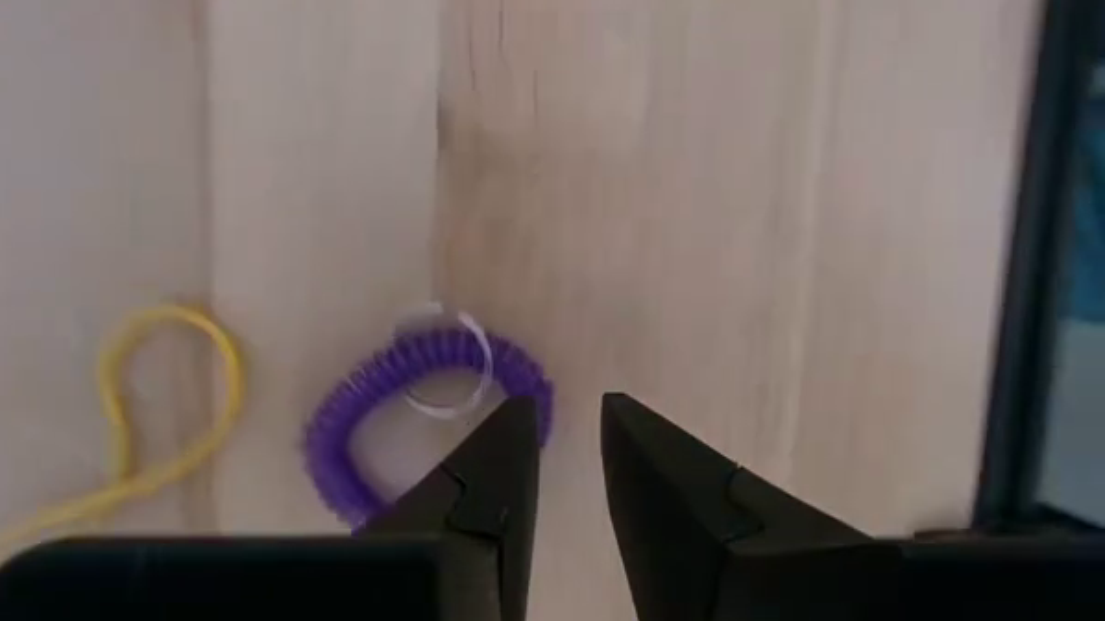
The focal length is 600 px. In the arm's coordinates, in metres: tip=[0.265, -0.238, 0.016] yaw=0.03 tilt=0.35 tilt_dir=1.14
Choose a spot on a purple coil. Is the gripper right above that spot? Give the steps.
Purple coil: at (429, 352)
Where the gripper would land: (543, 397)
Gap right in the picture ~ -0.026 m
Gap up in the picture ~ 0.011 m
Picture right, in the arm's axes = (cos(yaw), sin(yaw)) = (cos(0.03), sin(0.03)) = (1.000, 0.030)
Picture up, in the arm's axes = (-sin(yaw), cos(yaw)) = (-0.030, 1.000)
Move = gap right * picture right + gap up * picture up = -0.026 * (1.000, 0.030) + 0.011 * (-0.030, 1.000) = (-0.026, 0.010) m
Target = tip + move = (0.265, -0.238) + (-0.026, 0.010) = (0.239, -0.228) m
Length of the move = sqrt((-0.026)**2 + 0.010**2) = 0.028 m
Lined up (within 0.02 m)? 0.028 >= 0.02, so no
